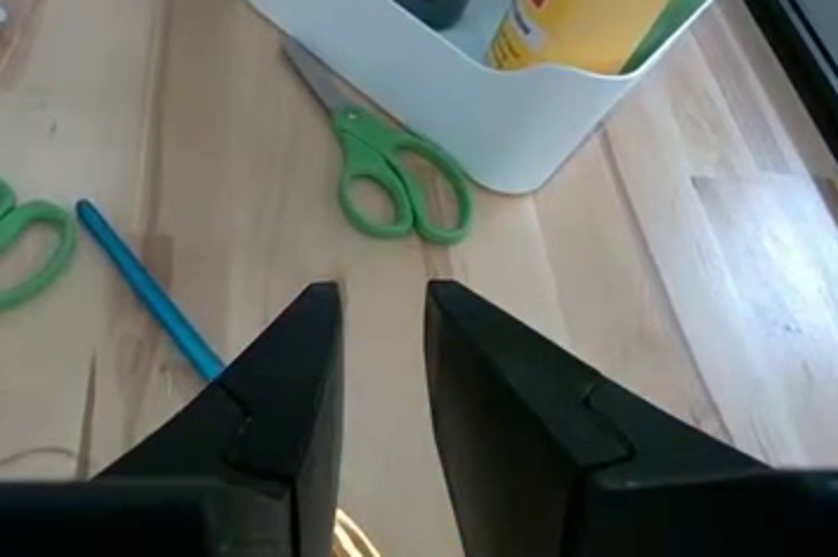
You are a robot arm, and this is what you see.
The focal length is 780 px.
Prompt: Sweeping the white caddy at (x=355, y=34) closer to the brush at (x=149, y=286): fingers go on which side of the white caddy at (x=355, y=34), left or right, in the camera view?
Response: right

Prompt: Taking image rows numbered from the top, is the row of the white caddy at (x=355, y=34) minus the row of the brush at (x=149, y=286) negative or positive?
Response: negative

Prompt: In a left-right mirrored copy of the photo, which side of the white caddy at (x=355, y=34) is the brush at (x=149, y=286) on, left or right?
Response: right

